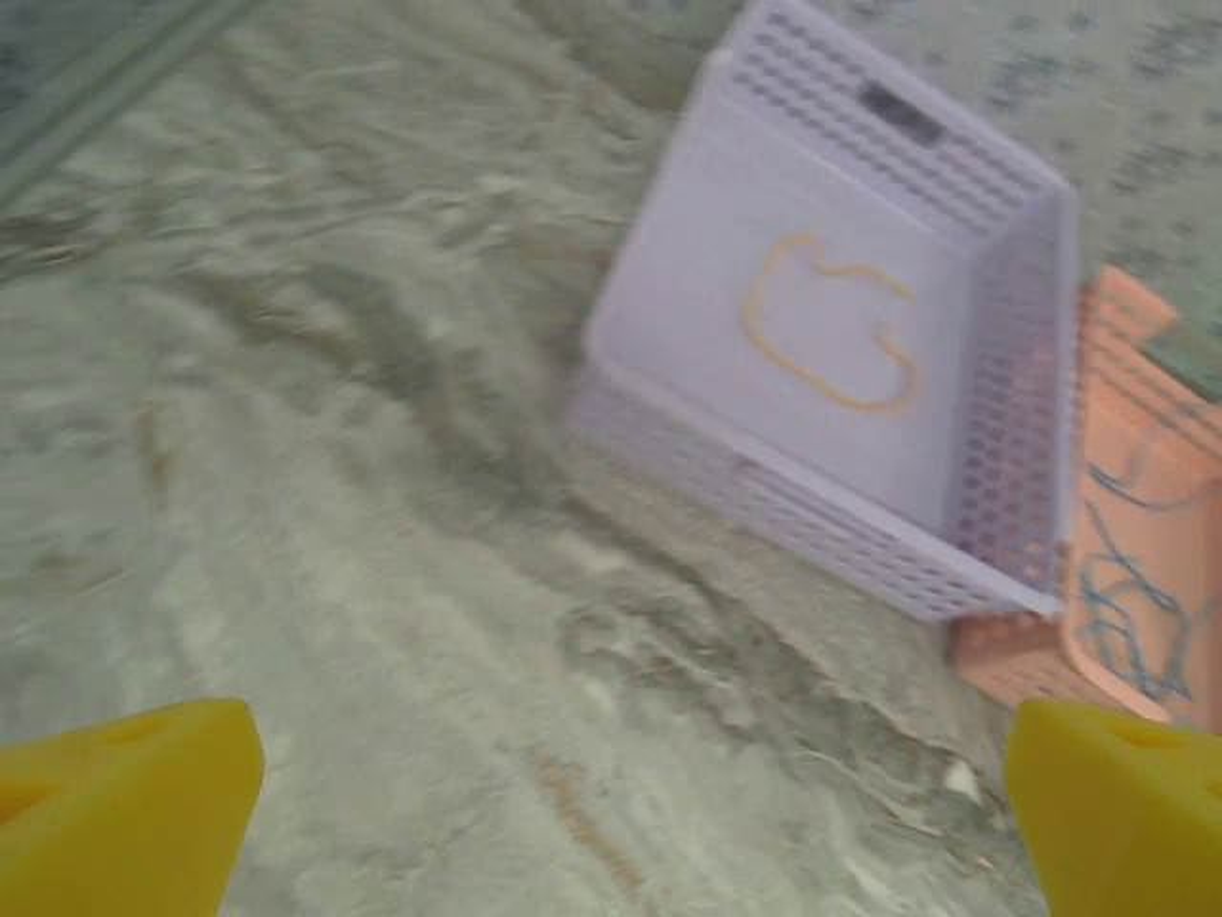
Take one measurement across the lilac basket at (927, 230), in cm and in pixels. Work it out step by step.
True size: about 26.2 cm
Edges: (648, 196), (1070, 423)
Size in pixels = sqrt((1070 - 648)^2 + (423 - 196)^2) = 479 px
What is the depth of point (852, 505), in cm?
31.8
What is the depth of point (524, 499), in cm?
35.5
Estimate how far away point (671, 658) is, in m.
0.350
